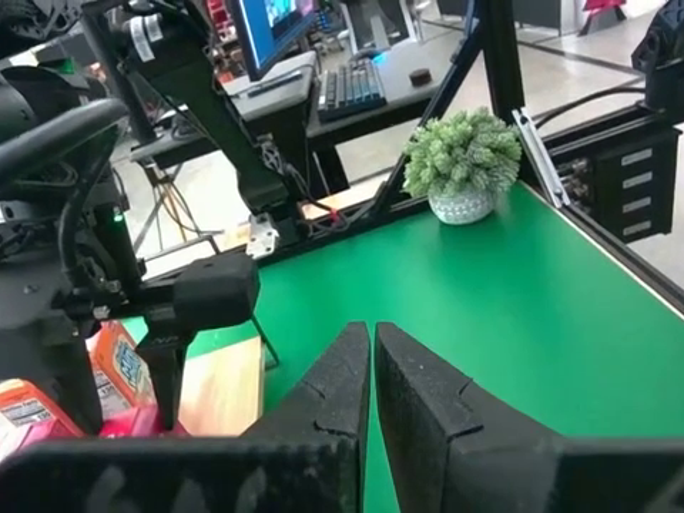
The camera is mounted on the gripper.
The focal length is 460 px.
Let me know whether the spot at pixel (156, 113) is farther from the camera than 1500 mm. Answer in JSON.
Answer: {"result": false}
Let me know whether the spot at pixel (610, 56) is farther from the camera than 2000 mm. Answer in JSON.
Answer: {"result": true}
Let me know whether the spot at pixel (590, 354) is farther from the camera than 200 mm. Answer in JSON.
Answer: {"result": true}
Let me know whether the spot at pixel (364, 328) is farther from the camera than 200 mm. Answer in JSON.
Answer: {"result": false}
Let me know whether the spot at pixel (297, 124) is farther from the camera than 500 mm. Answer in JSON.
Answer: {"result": true}
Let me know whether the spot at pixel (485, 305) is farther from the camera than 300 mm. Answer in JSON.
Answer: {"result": true}
